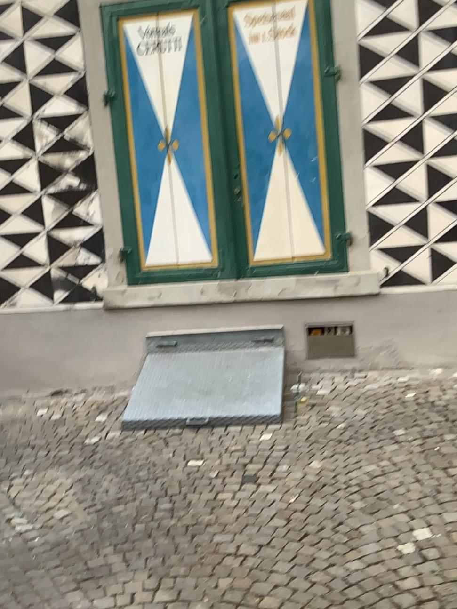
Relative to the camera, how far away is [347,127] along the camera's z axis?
496cm

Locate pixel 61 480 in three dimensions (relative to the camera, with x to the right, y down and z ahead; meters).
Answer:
(-0.88, 0.93, 3.94)

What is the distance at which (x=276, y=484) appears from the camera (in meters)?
3.62

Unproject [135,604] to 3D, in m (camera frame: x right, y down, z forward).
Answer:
(-0.34, 1.10, 2.76)

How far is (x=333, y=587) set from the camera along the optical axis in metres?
2.73

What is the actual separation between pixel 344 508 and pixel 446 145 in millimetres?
2666

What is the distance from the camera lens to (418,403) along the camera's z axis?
14.4ft

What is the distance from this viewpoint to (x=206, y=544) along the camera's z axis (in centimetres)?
314

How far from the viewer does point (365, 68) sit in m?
4.97

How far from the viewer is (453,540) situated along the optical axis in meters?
2.92

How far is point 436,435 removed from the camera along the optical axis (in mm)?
3918

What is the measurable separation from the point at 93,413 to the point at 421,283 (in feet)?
7.62

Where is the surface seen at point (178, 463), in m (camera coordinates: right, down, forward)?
(-0.27, 0.84, 4.00)

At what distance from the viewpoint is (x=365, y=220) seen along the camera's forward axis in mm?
5021

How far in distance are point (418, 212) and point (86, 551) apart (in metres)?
3.03
